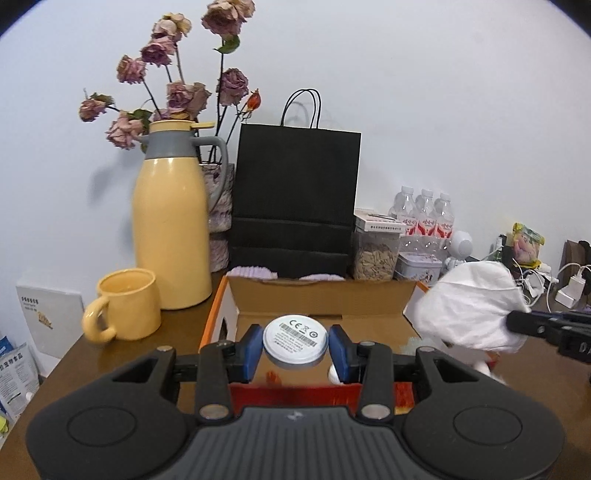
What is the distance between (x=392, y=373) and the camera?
3.12 inches

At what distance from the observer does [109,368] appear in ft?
0.90

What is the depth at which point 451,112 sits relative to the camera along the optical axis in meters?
0.59

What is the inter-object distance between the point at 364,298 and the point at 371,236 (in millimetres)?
170

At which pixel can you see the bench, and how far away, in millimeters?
(122, 355), 305 millimeters

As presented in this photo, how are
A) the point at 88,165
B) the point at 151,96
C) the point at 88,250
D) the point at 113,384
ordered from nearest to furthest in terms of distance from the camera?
the point at 113,384 → the point at 151,96 → the point at 88,165 → the point at 88,250

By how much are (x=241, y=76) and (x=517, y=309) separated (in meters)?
0.53

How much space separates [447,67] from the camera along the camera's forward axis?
1.761 feet

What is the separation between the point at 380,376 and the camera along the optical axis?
0.08 m

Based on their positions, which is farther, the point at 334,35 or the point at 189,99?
the point at 334,35

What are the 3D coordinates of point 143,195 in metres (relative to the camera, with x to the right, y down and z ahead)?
(-0.235, -0.110, 0.367)

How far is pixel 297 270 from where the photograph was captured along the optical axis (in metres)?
0.60

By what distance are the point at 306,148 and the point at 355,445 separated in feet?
1.80

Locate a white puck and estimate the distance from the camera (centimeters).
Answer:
(296, 345), 13.7 centimeters

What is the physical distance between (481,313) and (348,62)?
25.62 inches

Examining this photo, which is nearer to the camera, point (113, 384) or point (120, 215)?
point (113, 384)

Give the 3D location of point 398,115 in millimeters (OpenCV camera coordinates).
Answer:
(265, -390, 594)

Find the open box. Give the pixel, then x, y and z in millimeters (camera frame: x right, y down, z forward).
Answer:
(318, 295), at (36, 47, 436)

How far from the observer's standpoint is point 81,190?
596 mm

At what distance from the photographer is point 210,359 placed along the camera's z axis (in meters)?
0.09
